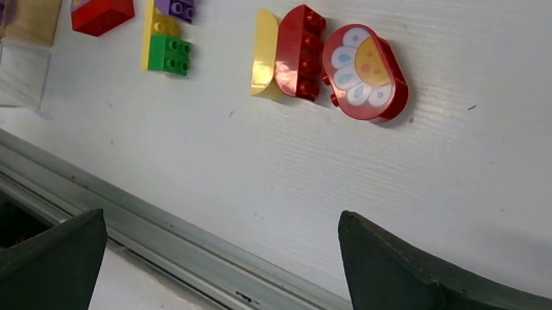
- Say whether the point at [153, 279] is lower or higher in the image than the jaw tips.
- In the image, the point at [153, 279] appears lower than the jaw tips.
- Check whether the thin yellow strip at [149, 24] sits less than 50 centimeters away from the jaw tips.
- Yes
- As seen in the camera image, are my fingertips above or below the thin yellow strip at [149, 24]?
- In the camera image, the fingertips are below the thin yellow strip at [149, 24].
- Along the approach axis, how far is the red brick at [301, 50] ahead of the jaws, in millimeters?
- 158 millimeters along the approach axis.
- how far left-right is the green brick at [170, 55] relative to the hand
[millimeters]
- About 54 millimeters left.
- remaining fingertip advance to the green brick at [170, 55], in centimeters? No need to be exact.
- About 22 centimeters along the axis.
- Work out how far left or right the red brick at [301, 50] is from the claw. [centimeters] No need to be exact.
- About 5 centimeters right.
